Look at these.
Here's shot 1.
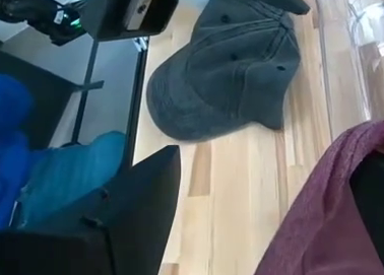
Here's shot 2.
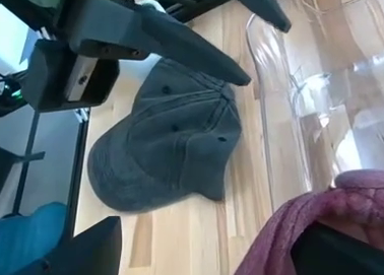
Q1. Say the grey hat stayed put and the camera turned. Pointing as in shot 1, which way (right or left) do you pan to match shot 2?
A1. right

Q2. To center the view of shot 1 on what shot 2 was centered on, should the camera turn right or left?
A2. right

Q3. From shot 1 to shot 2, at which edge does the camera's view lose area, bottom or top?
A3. bottom

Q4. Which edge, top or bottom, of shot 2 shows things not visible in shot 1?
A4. top

